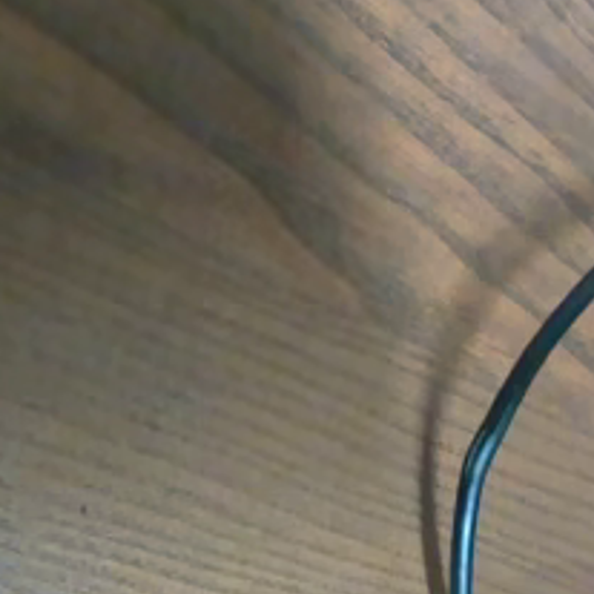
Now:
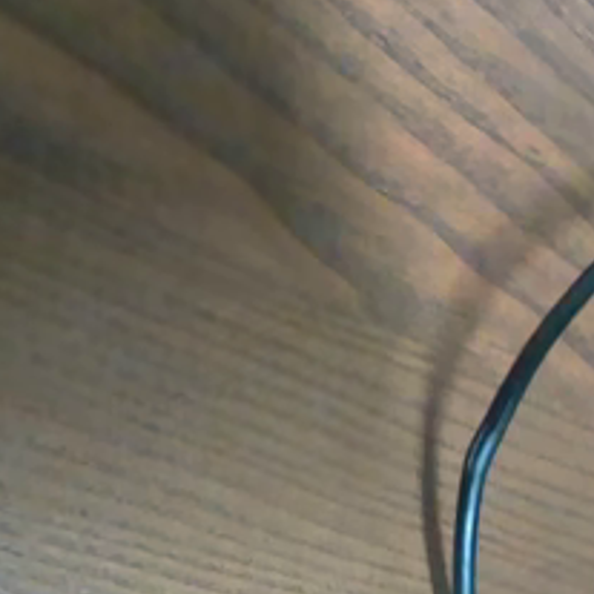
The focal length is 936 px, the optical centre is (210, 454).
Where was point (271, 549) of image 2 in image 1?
[269, 549]
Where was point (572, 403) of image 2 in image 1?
[570, 407]
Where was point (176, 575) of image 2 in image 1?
[174, 574]
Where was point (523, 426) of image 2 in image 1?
[521, 429]
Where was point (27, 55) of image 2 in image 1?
[32, 52]
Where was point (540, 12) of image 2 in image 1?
[544, 17]
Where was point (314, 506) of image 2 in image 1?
[312, 507]
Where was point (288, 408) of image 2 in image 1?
[288, 409]
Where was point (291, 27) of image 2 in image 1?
[296, 27]
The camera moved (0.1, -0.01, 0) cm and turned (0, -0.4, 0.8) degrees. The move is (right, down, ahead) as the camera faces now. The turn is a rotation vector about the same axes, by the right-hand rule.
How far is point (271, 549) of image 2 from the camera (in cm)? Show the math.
Match in image 1: (269, 549)
Lens distortion: small
Corrected for the turn = (269, 549) rotated by (0, 0.4, -0.8) degrees = (277, 548)
Disparity in x = 277 - 271 = 6 px, too small to triangulate
Depth: about 18.4 cm
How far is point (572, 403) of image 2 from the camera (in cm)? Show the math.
Match in image 1: (570, 407)
Lens distortion: small
Corrected for the turn = (570, 407) rotated by (0, 0.4, -0.8) degrees = (577, 402)
Disparity in x = 577 - 572 = 5 px, too small to triangulate
Depth: about 21.8 cm
